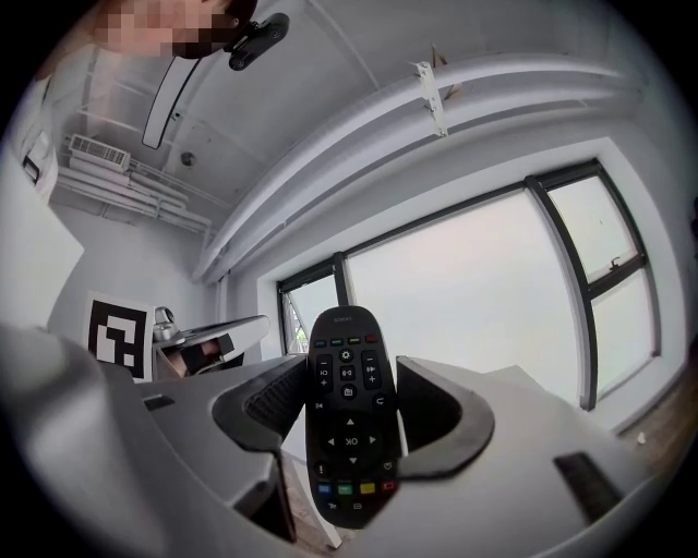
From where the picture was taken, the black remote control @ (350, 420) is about 8.0 cm away.
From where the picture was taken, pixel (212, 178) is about 167.4 cm away.
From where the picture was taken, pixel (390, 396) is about 8.8 cm away.
